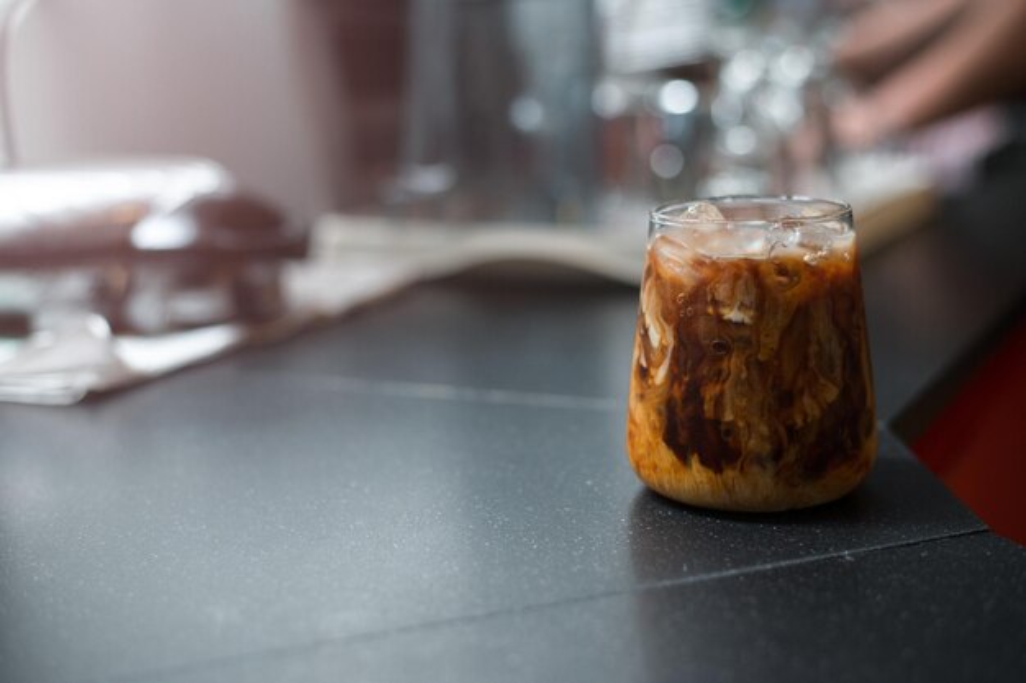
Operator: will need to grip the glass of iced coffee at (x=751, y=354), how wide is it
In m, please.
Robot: about 0.073 metres
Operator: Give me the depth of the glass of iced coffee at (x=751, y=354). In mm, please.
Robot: about 564 millimetres
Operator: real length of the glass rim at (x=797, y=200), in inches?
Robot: about 2.5 inches
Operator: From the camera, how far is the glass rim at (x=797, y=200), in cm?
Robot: about 60.8 centimetres
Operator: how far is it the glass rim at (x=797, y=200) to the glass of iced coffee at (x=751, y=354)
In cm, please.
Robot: about 7.0 centimetres
